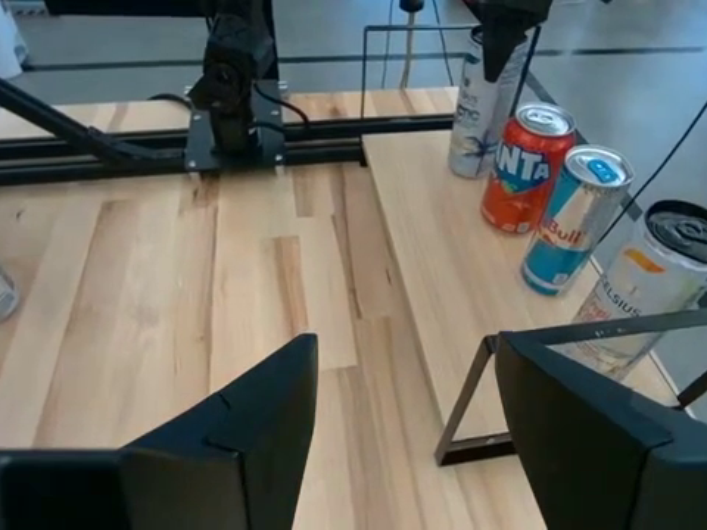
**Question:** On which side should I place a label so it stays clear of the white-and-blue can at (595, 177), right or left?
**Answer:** left

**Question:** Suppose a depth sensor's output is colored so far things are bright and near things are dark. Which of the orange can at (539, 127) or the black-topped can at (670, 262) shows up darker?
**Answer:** the black-topped can

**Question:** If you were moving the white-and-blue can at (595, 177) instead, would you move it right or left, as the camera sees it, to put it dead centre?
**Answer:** left

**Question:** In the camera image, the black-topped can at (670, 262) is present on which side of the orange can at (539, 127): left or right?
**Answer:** right

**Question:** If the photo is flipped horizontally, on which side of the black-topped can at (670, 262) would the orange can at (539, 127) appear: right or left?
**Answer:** right

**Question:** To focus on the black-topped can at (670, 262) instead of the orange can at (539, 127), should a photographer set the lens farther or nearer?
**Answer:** nearer

